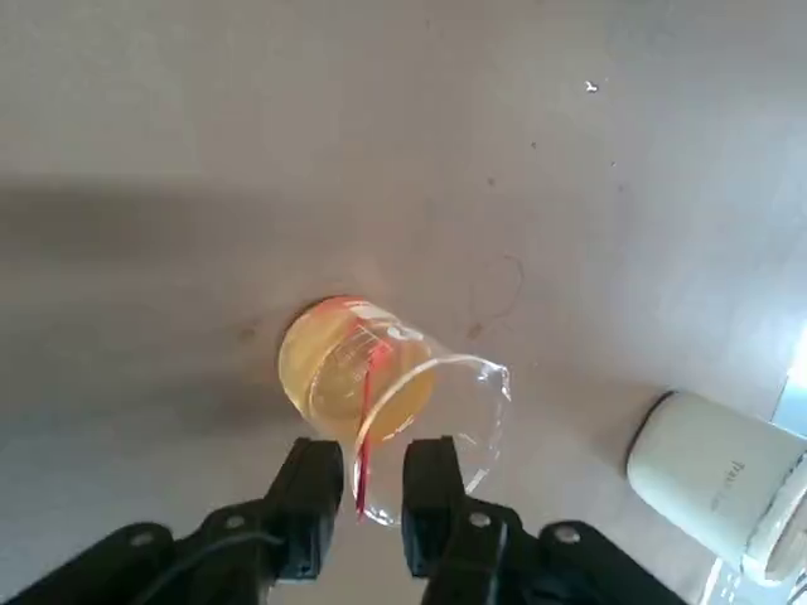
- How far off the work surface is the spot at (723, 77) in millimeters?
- 0 mm
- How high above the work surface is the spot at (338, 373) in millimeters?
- 53 mm
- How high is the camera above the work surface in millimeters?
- 228 mm
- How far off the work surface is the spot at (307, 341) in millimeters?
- 22 mm
